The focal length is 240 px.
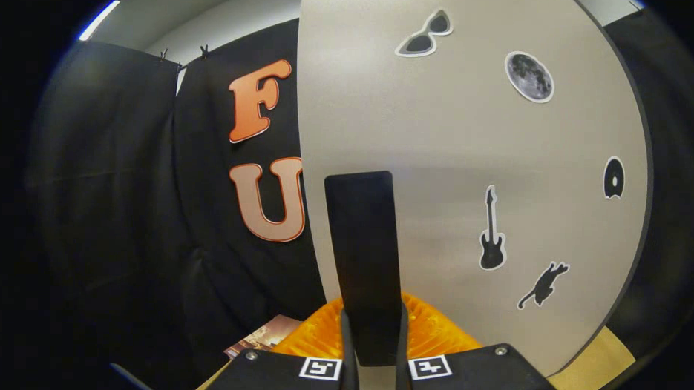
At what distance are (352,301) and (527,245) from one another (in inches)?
5.26

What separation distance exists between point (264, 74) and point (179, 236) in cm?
74.5

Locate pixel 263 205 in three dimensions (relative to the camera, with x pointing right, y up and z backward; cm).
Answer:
(-26.2, -3.5, -72.7)

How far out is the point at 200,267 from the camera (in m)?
0.799

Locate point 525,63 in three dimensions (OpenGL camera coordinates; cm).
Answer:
(12.8, 11.5, -11.8)

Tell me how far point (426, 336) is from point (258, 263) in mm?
779

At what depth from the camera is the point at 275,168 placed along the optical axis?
69.5 centimetres

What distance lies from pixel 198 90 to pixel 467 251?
1.098 meters

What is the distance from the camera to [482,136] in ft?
0.447

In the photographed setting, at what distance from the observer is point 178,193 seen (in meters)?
0.799

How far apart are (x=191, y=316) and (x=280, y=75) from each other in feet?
3.529

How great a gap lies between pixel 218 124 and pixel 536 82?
90.0cm

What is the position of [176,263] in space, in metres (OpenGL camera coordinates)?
(-0.670, -0.296, -0.733)

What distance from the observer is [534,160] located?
13.0cm

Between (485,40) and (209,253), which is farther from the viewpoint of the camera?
(209,253)

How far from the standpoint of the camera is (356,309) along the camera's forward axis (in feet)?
0.400

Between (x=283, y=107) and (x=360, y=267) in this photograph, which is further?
(x=283, y=107)

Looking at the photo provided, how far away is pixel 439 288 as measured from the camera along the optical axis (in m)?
0.157

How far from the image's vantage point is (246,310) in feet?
2.631

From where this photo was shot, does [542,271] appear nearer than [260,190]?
Yes

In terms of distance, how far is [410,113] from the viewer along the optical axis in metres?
0.144
